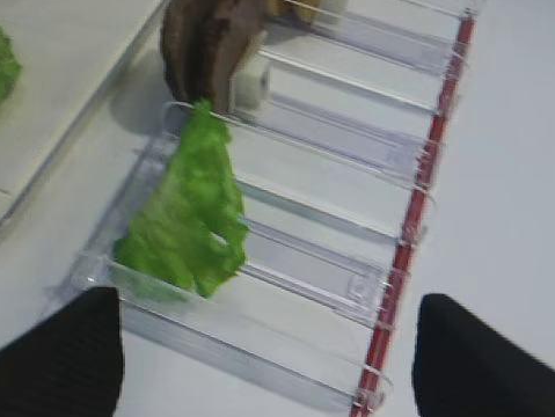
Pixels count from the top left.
<question>Checking: how far is the surface at column 1, row 249 from my camera right now? A rough figure will do. Write numbers in words.</question>
<answer>Thirty-four centimetres.</answer>
<question>Distance of the surface at column 293, row 278 from camera < 16 centimetres?</question>
<answer>No.</answer>
<question>Say how far the surface at column 479, row 211 is from the surface at column 37, row 379. A rough figure will do. Write numbers in words.</question>
<answer>Thirty-five centimetres.</answer>
<question>Check: the surface at column 37, row 379 nearer than 20 centimetres to camera?</question>
<answer>Yes.</answer>
<question>Compare the depth of the surface at column 139, row 43 and the surface at column 59, row 195. Which is farther?</question>
<answer>The surface at column 139, row 43.</answer>
<question>What's the camera depth reading for the surface at column 176, row 53? A rough figure will do. Write numbers in words.</question>
<answer>Thirty-three centimetres.</answer>
